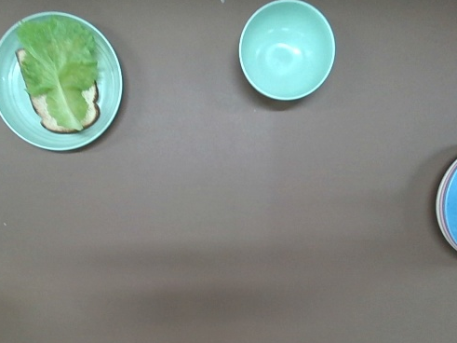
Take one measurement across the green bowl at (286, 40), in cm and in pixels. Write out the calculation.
Physical size ≈ 13.4 cm
Edge pixels: (239, 49), (334, 49)
Size in the image = 334 - 239 = 95 px
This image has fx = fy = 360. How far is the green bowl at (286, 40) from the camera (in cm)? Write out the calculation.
Distance from the camera = focal length × physical size / size in the image = 360 × 13.4 / 95 = 50.8 cm
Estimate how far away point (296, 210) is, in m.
0.585
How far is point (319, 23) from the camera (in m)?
0.508
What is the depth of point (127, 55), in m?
0.557
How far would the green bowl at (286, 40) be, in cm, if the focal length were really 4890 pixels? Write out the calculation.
Distance from the camera = focal length × physical size / size in the image = 4890 × 13.4 / 95 = 689.7 cm
